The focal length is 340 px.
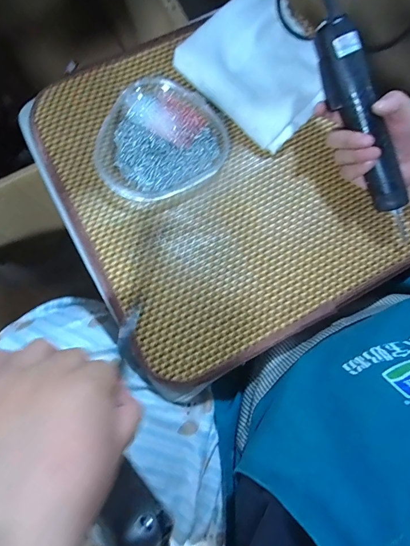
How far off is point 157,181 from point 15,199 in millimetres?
271

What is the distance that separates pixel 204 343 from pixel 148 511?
6.64 inches

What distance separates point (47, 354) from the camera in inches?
8.51

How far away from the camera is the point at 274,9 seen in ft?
1.173

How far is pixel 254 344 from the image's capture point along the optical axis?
0.367m

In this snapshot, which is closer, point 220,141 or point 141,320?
point 141,320

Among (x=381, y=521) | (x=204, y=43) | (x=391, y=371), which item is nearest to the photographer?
(x=381, y=521)

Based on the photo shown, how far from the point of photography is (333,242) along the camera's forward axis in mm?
386

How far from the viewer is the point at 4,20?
2.583 ft

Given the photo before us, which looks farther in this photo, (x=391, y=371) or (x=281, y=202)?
(x=281, y=202)

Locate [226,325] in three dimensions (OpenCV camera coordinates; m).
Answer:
(0.022, 0.054, 0.365)

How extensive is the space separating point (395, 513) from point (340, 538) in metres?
0.031

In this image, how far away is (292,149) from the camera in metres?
0.399

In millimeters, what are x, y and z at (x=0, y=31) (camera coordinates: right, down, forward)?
(-520, -616, 794)

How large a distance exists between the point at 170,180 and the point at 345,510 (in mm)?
317

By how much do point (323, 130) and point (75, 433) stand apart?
39.6cm

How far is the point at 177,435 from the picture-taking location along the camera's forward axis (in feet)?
1.191

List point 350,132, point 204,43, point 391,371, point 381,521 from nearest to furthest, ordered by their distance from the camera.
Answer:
point 381,521 → point 391,371 → point 350,132 → point 204,43

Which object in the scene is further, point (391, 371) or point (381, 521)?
point (391, 371)

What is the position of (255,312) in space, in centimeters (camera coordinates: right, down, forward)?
(5.4, 4.1, 37.0)

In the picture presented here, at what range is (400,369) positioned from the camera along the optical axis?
266 mm

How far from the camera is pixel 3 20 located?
0.787 metres

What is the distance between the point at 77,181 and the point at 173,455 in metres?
0.307
